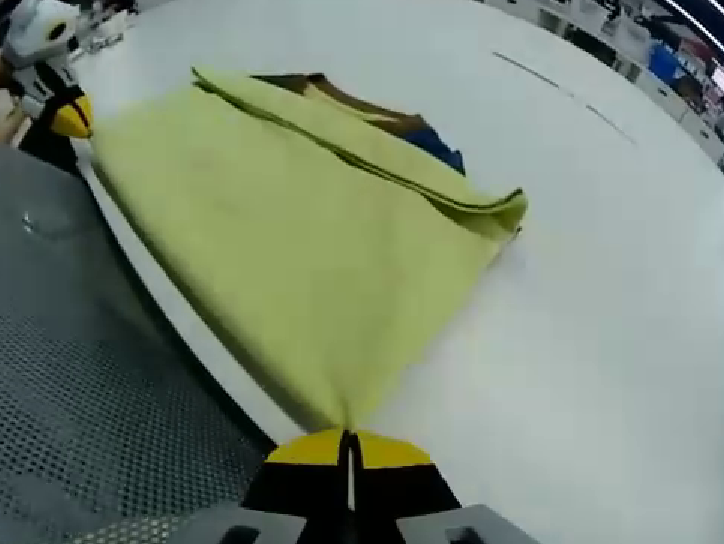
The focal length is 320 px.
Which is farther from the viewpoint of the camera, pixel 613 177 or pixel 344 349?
pixel 613 177

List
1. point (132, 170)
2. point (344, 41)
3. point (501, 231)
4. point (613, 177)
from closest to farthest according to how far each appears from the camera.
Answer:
point (501, 231) → point (132, 170) → point (613, 177) → point (344, 41)

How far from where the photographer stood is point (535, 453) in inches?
5.03

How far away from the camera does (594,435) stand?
0.428 ft

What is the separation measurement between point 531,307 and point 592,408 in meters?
0.075

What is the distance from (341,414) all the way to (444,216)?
5.08 inches

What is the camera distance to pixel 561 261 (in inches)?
7.48

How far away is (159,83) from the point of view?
1.040 feet

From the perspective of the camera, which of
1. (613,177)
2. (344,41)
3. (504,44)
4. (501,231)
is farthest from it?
(504,44)

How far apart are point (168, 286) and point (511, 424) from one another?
0.681 feet

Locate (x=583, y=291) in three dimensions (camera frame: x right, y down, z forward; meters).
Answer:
(0.152, 0.011, 0.179)

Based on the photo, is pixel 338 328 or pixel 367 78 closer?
pixel 338 328

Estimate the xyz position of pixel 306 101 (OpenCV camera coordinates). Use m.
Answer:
(-0.047, -0.151, 0.248)

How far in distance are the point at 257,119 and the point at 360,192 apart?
129mm

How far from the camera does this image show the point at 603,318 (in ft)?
0.555

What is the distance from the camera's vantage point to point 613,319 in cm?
16.9

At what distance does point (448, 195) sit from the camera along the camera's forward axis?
0.193 m

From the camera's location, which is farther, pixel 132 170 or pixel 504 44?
pixel 504 44

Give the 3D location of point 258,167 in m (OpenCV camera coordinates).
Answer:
(-0.073, -0.076, 0.211)

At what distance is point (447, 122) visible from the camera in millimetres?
261

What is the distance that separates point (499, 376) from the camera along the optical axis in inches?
5.88

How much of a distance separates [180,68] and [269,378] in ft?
1.517

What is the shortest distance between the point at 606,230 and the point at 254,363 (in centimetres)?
28.3
